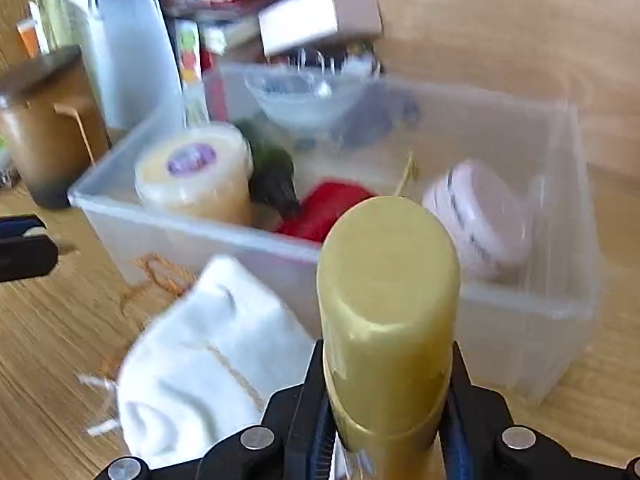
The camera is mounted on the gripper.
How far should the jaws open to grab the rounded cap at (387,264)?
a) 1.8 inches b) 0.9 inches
b
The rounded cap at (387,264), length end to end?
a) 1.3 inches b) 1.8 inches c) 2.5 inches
b
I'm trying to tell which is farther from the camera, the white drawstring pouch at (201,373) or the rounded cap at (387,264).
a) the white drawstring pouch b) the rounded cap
a
